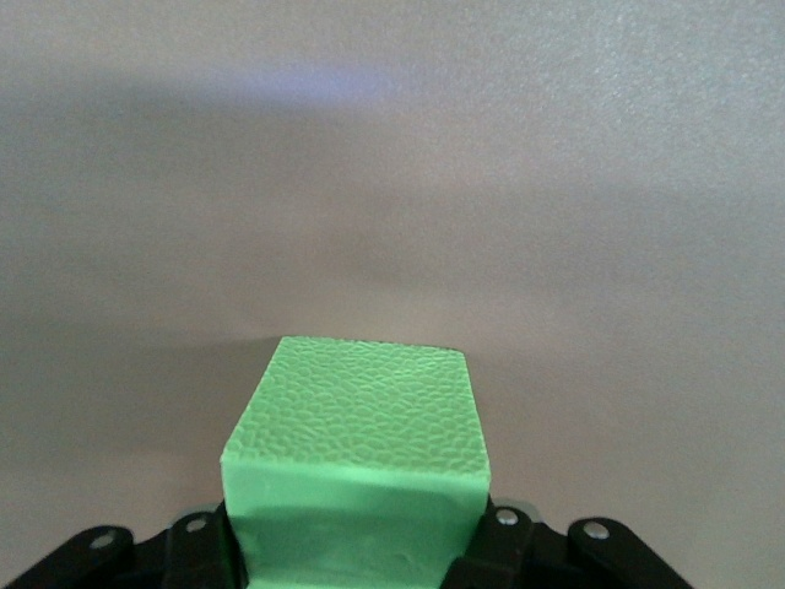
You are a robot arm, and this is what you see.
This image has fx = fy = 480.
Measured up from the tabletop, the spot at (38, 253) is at 0.0 cm.
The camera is 14.2 cm above the tabletop.
